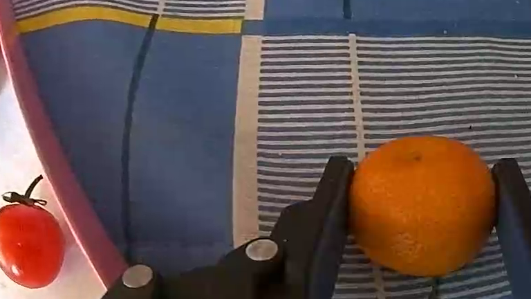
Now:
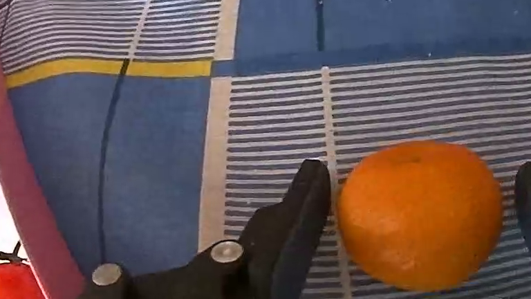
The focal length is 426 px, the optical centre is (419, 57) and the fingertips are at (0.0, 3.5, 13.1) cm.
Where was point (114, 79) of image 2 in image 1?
[142, 31]
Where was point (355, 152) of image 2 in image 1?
[379, 112]
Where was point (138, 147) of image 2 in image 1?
[167, 96]
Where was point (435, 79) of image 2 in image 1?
[449, 53]
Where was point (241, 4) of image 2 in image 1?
out of view
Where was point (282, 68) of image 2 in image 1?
[311, 32]
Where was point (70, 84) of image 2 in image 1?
[95, 31]
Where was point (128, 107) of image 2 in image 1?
[157, 58]
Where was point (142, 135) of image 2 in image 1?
[171, 85]
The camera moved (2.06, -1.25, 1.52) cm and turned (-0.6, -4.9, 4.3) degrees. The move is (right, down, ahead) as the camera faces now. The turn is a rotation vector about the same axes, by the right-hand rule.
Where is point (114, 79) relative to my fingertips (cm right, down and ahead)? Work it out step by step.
Match in image 1: (142, 31)
Lens distortion: too large to triangulate
Estimated depth ≈ 12.9 cm
Right of the camera ≈ -11.4 cm
Down from the camera ≈ 0.8 cm
From the fingertips = (right, down, depth) − fingertips = (-11.4, 0.8, 12.9) − (0.0, 3.5, 13.1) = (-11.4, -2.7, -0.2) cm
Between the fingers? no
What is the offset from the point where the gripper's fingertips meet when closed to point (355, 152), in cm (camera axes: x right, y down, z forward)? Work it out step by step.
Match in image 1: (379, 112)
Lens distortion: small
Without the rotation = (379, 112) rotated by (0.6, 4.9, -4.3) degrees = (420, 109)
Disparity in x = 420 − 355 = 65 px
Pixels from centre = 420 − 419 = 1 px
Depth = (focal length × move right − pixels from centre × move ahead) ÷ disparity = (426 × 2.06 − 1 × 1.52) ÷ 65 = (877.56 − 1.52) ÷ 65 = 876.04 ÷ 65 = 13.5 cm
Right of the camera = (x − centre x) × depth ÷ focal length = (355 − 419) × 13.5 ÷ 426 = -2.0 cm
Down from the camera = (y − centre y) × depth ÷ focal length = (152 − 57) × 13.5 ÷ 426 = 3.0 cm
From the fingertips = (right, down, depth) − fingertips = (-2.0, 3.0, 13.5) − (0.0, 3.5, 13.1) = (-2.0, -0.5, 0.4) cm
Between the fingers? maybe
